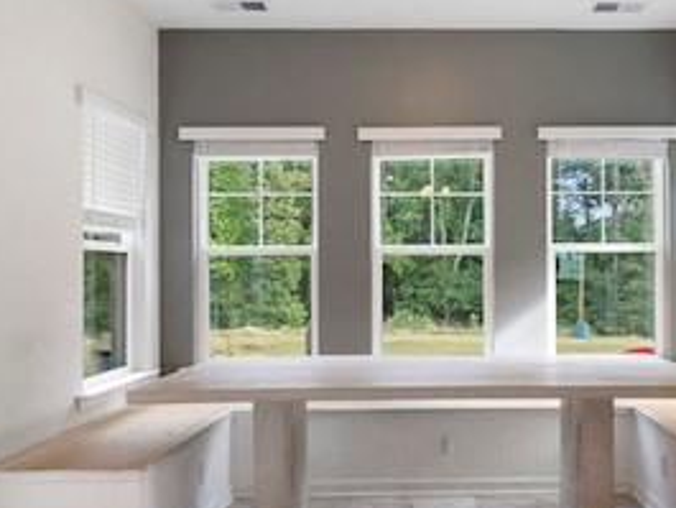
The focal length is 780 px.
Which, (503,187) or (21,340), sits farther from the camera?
(503,187)

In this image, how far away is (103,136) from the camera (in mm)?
4264

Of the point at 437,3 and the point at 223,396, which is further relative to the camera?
the point at 437,3

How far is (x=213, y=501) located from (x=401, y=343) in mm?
1447

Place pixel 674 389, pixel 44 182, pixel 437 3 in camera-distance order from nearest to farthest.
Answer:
pixel 674 389, pixel 44 182, pixel 437 3

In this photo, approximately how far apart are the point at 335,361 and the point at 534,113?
1962 mm

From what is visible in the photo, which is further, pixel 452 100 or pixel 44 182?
pixel 452 100

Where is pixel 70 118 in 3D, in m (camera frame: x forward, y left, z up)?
(3.86, 1.22, 0.63)

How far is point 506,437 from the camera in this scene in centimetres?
439

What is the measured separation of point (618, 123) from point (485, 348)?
63.0 inches

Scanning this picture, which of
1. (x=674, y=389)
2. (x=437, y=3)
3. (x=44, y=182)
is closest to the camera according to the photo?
(x=674, y=389)

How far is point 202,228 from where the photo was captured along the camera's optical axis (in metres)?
4.98

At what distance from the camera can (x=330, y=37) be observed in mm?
4828

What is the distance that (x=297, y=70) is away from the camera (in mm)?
4852

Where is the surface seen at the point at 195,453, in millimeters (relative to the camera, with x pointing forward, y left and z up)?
(3910, 675, -976)

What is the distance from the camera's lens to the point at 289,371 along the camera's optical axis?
3.70m

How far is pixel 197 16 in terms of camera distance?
4.69 metres

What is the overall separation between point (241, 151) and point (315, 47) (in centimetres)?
78

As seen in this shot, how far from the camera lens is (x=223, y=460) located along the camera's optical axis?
4.46m

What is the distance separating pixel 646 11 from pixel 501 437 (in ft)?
8.47

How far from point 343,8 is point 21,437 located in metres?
2.73

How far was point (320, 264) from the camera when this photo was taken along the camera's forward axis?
15.9ft

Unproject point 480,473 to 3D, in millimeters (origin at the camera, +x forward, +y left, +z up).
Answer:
(4398, -834, -1264)
